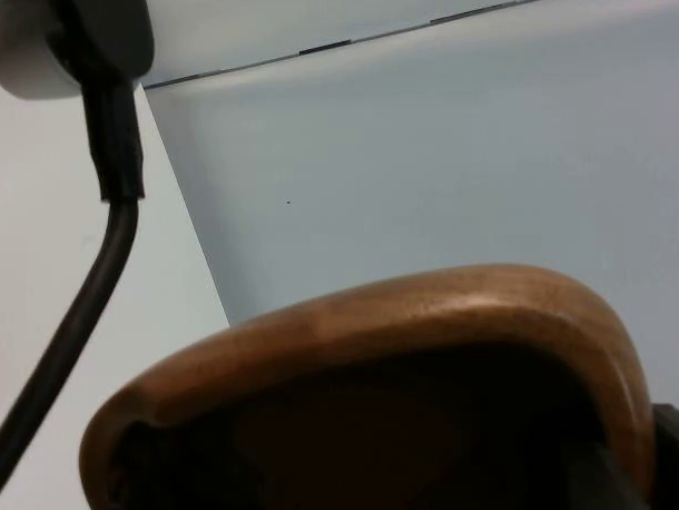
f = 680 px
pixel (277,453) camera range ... 0.117 metres.
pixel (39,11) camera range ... 0.124 metres.
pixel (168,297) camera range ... 0.536 metres.
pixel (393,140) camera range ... 0.501 metres.
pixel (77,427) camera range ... 0.445 metres.
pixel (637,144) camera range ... 0.445 metres.
